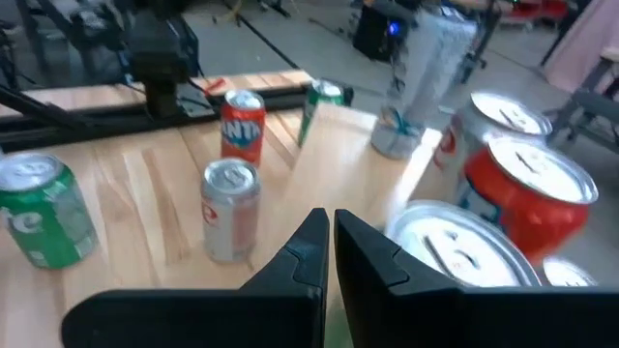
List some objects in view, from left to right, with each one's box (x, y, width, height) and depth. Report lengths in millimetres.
green soda can: [0, 153, 98, 116], 285 mm
light wooden board: [0, 104, 441, 244], 449 mm
silver soda can: [201, 158, 60, 104], 321 mm
red soda can: [221, 90, 45, 77], 442 mm
green soda can: [298, 79, 46, 67], 522 mm
silver soda can: [432, 92, 120, 80], 208 mm
red soda can: [457, 138, 142, 127], 152 mm
silver soda can: [537, 256, 60, 30], 311 mm

